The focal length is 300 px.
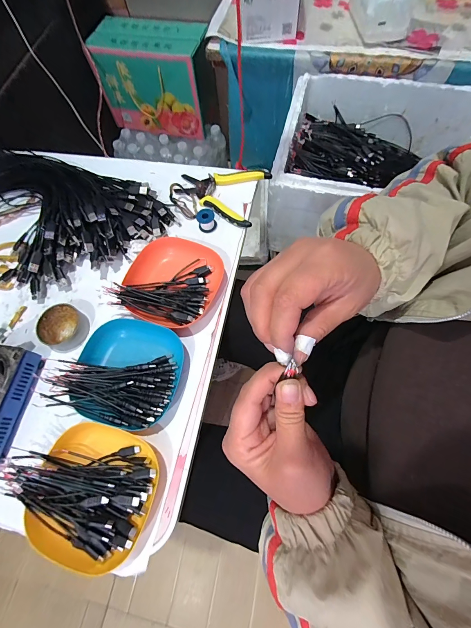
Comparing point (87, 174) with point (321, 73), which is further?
point (321, 73)

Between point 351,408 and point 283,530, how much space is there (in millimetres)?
149

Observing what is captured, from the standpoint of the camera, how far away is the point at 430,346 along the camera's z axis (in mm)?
235

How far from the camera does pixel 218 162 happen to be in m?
1.051

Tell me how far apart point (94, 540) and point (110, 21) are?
1.196 m

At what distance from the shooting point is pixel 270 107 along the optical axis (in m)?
0.755

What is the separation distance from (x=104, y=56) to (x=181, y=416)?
0.979m

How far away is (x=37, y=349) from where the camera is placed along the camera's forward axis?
44.2cm

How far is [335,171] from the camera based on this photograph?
56.7 centimetres

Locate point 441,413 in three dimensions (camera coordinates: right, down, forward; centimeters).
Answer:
(14.6, 7.1, 21.1)

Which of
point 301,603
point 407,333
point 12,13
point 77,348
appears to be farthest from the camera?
point 12,13

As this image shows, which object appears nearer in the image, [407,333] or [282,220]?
[407,333]

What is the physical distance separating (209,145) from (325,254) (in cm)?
93.2

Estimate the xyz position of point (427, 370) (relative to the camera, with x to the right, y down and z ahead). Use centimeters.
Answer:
(14.9, 4.3, 23.0)

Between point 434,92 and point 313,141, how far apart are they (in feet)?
1.011

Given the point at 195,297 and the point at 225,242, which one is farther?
the point at 225,242

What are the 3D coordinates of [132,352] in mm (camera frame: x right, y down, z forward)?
(-148, 55, 425)

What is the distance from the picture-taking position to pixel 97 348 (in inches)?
16.42

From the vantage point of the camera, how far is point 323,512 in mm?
212

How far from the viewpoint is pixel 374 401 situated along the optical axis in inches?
10.96

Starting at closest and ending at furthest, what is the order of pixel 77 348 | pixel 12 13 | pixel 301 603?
pixel 301 603 → pixel 77 348 → pixel 12 13

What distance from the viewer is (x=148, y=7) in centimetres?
83.0

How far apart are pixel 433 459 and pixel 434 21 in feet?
2.940
